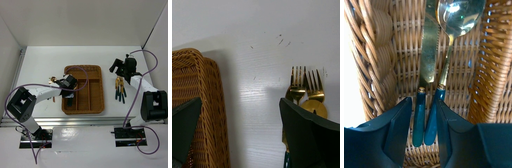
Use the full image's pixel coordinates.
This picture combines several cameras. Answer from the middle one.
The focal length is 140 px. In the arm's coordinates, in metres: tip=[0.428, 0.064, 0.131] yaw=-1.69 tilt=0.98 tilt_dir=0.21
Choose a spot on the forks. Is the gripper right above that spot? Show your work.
Forks: at (304, 89)
Where the gripper would land: (269, 95)
Gap right in the picture: about 0.058 m
Gap up in the picture: about 0.011 m
Picture right, in the arm's axes = (cos(yaw), sin(yaw)) = (cos(-1.69), sin(-1.69)) = (-0.119, -0.993)
Picture up, in the arm's axes = (-sin(yaw), cos(yaw)) = (0.993, -0.119)
Move = gap right * picture right + gap up * picture up = 0.058 * (-0.119, -0.993) + 0.011 * (0.993, -0.119) = (0.004, -0.059) m
New position = tip + move = (0.428, 0.064) + (0.004, -0.059) = (0.432, 0.005) m
Distance to move = sqrt(0.004^2 + (-0.059)^2) = 0.059 m
Lined up (within 0.02 m)? 0.059 >= 0.02, so no
